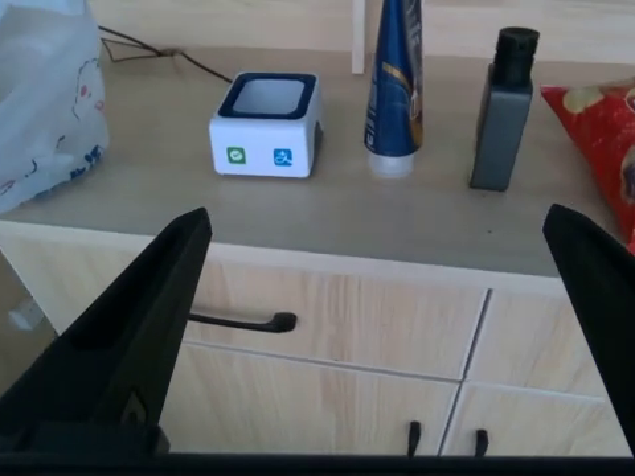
Compare the spot at pixel (261, 117) with the spot at pixel (459, 299): which one is closer to the camera? Answer in JSON.
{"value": "spot at pixel (459, 299)"}
Compare the spot at pixel (498, 290) with the spot at pixel (394, 388): which one is closer to the camera? Answer in JSON.
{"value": "spot at pixel (498, 290)"}
Compare the spot at pixel (217, 352) with the spot at pixel (150, 382): which one is closer to the camera? Answer in JSON.
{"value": "spot at pixel (150, 382)"}
Tell me the distance from the camera to the spot at pixel (487, 425). Answer in cm. Answer in JSON.
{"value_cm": 43.0}
Let me check the distance from the spot at pixel (498, 290) to the spot at pixel (217, 352). Answer in cm. Answer in JSON.
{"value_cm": 25.4}
